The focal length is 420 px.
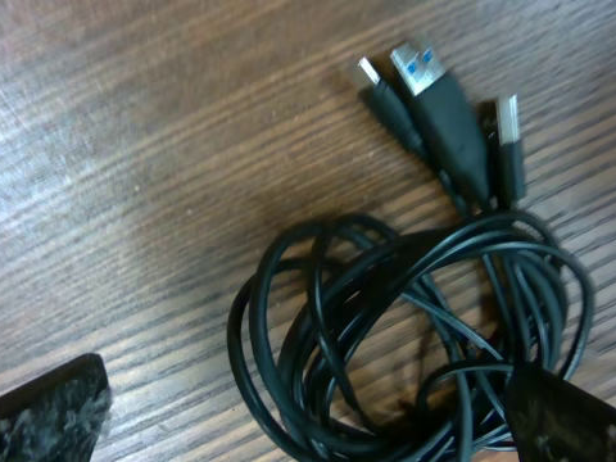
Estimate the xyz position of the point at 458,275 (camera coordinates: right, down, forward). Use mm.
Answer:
(50, 15, 137)

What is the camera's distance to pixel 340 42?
0.364ft

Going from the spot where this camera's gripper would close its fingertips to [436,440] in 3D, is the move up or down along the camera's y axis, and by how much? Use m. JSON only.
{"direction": "down", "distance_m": 0.036}

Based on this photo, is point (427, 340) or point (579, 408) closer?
point (579, 408)

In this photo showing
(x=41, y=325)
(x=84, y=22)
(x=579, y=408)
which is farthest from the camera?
(x=41, y=325)

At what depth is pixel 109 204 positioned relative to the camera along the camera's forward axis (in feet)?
0.38

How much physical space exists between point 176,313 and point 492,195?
10.1cm

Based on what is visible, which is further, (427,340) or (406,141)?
(427,340)

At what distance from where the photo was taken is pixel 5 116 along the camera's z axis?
0.10 meters

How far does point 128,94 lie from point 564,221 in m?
0.14

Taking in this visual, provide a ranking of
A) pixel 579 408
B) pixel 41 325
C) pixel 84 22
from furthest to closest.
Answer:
1. pixel 41 325
2. pixel 84 22
3. pixel 579 408

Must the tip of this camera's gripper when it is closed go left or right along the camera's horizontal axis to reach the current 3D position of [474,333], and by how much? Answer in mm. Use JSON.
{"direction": "right", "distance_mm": 53}

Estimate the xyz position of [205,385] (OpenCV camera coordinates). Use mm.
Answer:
(-33, 51, 136)

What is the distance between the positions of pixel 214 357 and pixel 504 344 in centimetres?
9.7

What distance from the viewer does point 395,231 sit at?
127 millimetres

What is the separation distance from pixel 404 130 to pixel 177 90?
6.1 cm

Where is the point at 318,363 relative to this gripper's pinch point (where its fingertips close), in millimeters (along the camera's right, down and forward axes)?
(3, 6, 29)

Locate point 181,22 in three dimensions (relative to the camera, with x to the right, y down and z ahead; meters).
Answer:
(-0.032, -0.052, 0.104)

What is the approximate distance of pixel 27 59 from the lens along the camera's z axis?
10.1 centimetres

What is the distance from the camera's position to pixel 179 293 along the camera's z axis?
0.411 feet

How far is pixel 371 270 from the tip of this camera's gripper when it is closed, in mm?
38

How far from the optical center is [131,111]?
0.11 m

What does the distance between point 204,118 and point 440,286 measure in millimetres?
90

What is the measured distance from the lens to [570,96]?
0.412 ft

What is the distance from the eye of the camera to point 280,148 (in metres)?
0.12

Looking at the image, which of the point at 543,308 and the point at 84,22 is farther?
the point at 543,308

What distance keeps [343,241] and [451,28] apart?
0.07 m
